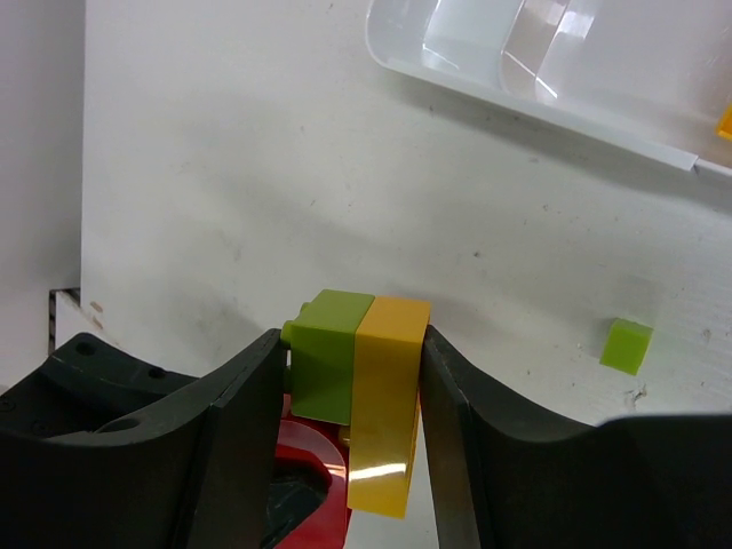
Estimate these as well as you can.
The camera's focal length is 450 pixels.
The distance between the lens and point 501,77 is 18.9 cm.
The distance between the lens and point 323,514 is 14.5 cm.
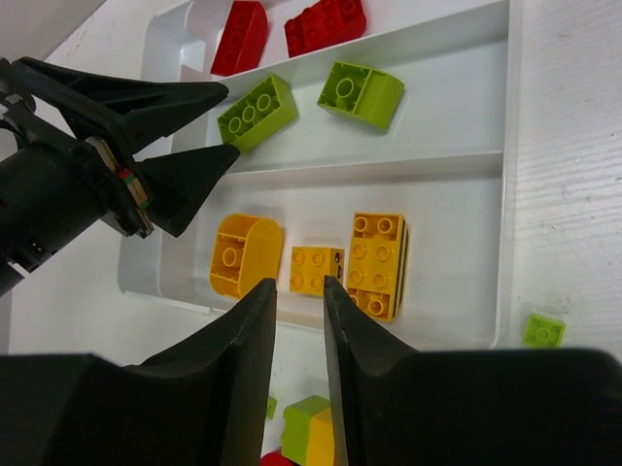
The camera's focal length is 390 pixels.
The distance between the lens and point 144,435 is 3.9 cm.
The distance between the lens and point 273,237 is 28.1 cm.
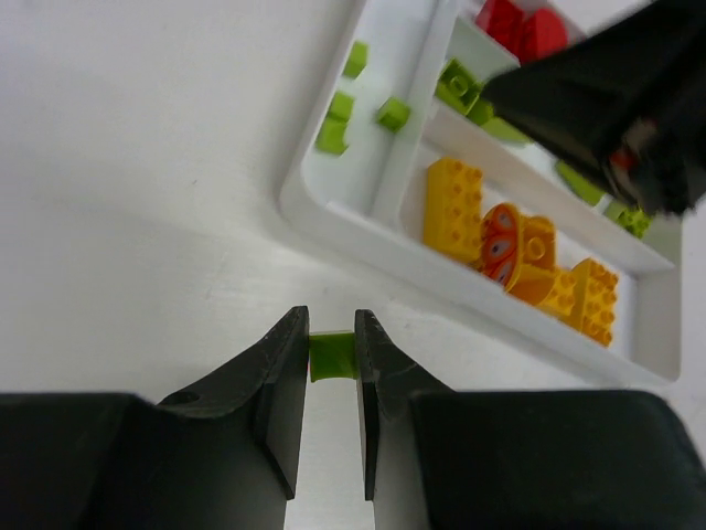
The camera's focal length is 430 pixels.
The distance between the lens and point 381,309 is 26.3 cm.
The distance between the lens and point 325,145 is 25.8 cm.
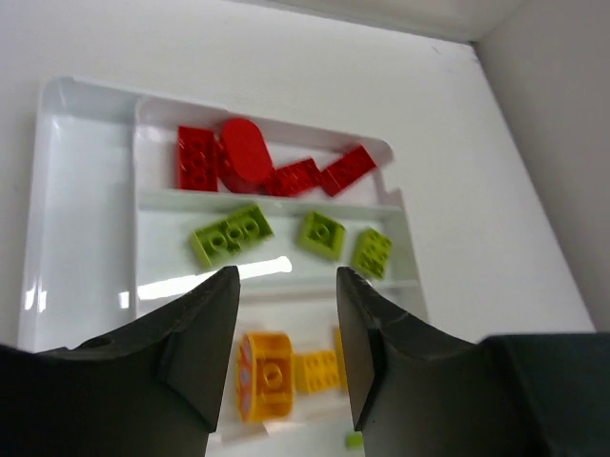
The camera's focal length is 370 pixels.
The distance between the lens and point 449,279 is 44.7 cm.
The distance between the lens and point 359,424 is 10.0 cm.
